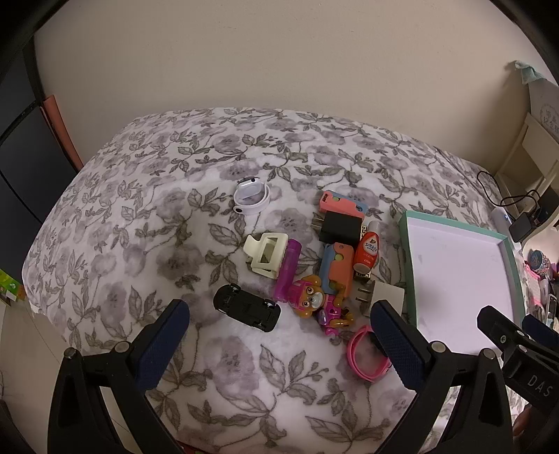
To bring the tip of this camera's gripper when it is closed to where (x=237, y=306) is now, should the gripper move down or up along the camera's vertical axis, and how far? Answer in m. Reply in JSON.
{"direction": "down", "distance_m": 0.037}

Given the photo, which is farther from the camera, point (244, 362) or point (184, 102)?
point (184, 102)

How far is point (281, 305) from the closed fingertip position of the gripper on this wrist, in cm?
12.5

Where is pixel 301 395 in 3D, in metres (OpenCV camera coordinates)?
(0.025, 0.169, 0.190)

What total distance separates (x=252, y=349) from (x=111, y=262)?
269mm

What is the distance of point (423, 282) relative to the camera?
0.252 meters

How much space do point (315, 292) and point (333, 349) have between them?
0.073m

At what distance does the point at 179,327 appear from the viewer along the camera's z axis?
0.095 m

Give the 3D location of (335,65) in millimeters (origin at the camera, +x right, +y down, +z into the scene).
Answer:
(141, -437, 391)

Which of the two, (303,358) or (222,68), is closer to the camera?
(303,358)

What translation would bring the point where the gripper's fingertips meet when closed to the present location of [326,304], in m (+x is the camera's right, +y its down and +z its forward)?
(0.052, 0.035, 0.093)

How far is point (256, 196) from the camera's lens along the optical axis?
34.1 centimetres

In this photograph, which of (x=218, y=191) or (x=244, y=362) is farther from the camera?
(x=218, y=191)

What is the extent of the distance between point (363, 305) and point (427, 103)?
0.553 meters

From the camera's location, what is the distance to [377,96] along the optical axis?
1.388 feet

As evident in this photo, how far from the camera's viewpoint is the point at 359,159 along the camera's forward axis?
0.391 m

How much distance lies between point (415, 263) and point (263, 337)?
233 mm

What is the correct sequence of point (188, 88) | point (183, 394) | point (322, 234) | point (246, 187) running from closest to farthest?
1. point (183, 394)
2. point (322, 234)
3. point (246, 187)
4. point (188, 88)

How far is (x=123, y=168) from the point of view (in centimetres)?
41.3

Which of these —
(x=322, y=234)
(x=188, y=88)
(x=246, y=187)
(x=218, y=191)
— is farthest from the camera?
(x=188, y=88)

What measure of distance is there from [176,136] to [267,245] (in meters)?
0.422

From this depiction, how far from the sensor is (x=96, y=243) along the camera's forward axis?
11.68 inches

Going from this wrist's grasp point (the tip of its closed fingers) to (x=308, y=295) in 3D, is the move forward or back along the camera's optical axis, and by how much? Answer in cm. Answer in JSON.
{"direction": "forward", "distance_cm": 9.4}

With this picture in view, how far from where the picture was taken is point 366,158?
39.3 cm

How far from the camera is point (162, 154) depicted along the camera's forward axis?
1.400 feet

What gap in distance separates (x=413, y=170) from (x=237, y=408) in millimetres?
510

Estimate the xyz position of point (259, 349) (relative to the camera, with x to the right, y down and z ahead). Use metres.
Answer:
(-0.021, 0.123, 0.220)
